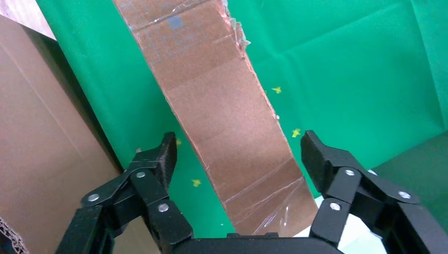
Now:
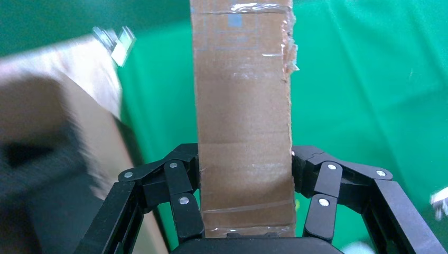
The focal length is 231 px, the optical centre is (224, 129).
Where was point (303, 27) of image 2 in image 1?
out of view
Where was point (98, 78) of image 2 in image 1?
out of view
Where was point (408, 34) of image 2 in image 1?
out of view
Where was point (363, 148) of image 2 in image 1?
[388, 62]
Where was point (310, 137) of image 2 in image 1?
[318, 52]
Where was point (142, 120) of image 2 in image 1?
[75, 42]
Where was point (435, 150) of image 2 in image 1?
out of view
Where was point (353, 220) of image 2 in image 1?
[367, 154]
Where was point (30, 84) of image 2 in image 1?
out of view
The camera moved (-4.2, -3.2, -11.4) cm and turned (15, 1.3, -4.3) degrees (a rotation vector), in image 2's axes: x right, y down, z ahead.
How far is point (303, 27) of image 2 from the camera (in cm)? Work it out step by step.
Match in image 1: out of view, so can't triangulate
Depth ~ 52.9 cm
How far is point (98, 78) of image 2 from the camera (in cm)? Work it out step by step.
Match in image 1: out of view, so can't triangulate
Depth ~ 42.3 cm
